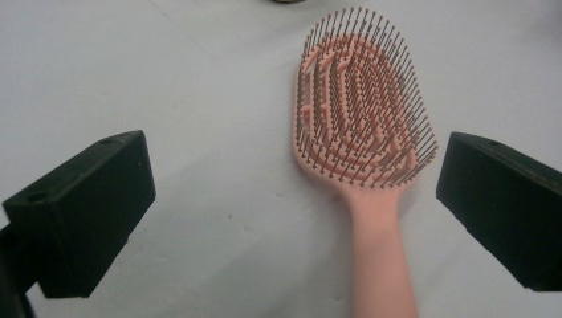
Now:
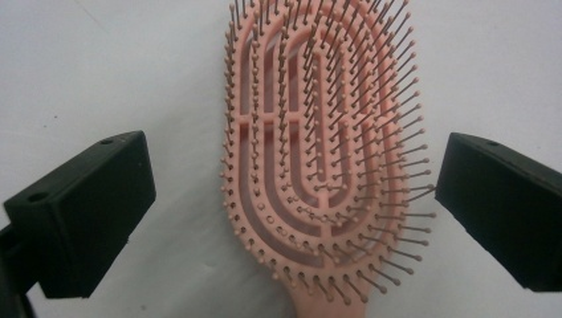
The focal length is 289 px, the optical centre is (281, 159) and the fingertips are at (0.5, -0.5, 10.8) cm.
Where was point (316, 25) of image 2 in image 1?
[351, 61]
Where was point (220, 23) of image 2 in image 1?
[289, 64]
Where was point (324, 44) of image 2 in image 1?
[357, 70]
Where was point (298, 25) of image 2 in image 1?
[341, 60]
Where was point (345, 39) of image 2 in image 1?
[369, 69]
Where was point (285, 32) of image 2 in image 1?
[333, 63]
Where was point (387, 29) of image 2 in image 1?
[396, 68]
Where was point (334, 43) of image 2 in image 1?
[362, 71]
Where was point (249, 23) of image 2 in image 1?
[310, 59]
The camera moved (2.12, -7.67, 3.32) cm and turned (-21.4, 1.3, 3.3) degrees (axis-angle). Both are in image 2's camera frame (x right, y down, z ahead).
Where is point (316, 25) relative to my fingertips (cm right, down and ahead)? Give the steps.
Match in image 1: (351, 61)
Lens distortion: small
Corrected for the turn = (351, 61) rotated by (21.4, -1.3, -3.3) degrees = (349, -89)
Disparity in y = -89 - 25 = -114 px
Pixels from centre = -89 - 159 = -248 px
Depth = (focal length × move down - pixels from centre × move ahead) / disparity = (289 × (-7.67) - (-248) × 3.32) / (-114) = (-2216.63 - (-823.36)) / (-114) = -1393.27 / (-114) = 12.2 cm
Right of the camera = (x - centre x) × depth / focal length = (316 - 281) × 12.2 / 289 = 1.5 cm
Down from the camera = (y - centre y) × depth / focal length = (25 - 159) × 12.2 / 289 = -5.7 cm
From the fingertips = (right, down, depth) - fingertips = (1.5, -5.7, 12.2) - (0.5, -0.5, 10.8) = (1.0, -5.2, 1.4) cm
Between the fingers? no
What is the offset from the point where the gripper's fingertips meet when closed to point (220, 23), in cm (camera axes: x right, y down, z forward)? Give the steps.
Match in image 1: (289, 64)
Lens distortion: small
Corrected for the turn = (289, 64) rotated by (21.4, -1.3, -3.3) degrees = (273, -80)
Disparity in y = -80 - 23 = -103 px
Pixels from centre = -80 - 159 = -239 px
Depth = (focal length × move down - pixels from centre × move ahead) / disparity = (289 × (-7.67) - (-239) × 3.32) / (-103) = (-2216.63 - (-793.48)) / (-103) = -1423.15 / (-103) = 13.8 cm
Right of the camera = (x - centre x) × depth / focal length = (220 - 281) × 13.8 / 289 = -2.9 cm
Down from the camera = (y - centre y) × depth / focal length = (23 - 159) × 13.8 / 289 = -6.5 cm
From the fingertips = (right, down, depth) - fingertips = (-2.9, -6.5, 13.8) - (0.5, -0.5, 10.8) = (-3.4, -6.0, 3.0) cm
Between the fingers? no
